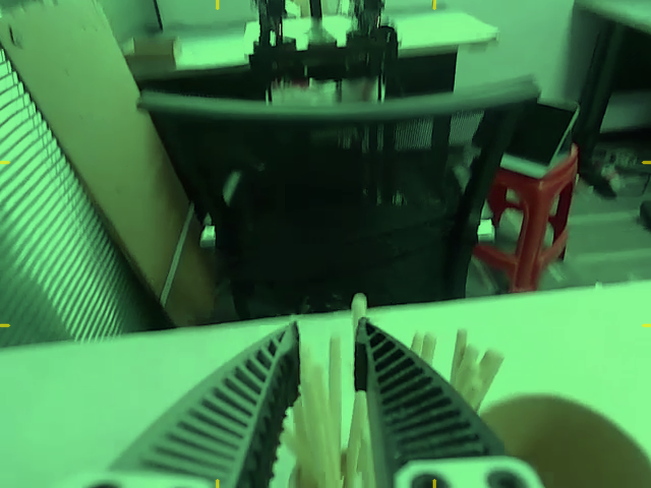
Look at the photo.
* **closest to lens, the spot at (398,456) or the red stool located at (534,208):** The spot at (398,456).
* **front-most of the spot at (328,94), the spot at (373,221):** The spot at (373,221).
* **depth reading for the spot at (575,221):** 1.84m.
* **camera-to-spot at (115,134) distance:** 1.12m.
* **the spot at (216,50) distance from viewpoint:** 1.45m.
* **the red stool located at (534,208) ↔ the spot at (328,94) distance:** 0.70m.
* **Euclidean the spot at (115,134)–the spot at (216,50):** 0.50m.
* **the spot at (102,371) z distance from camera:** 0.46m.
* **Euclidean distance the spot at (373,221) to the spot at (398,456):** 0.66m.
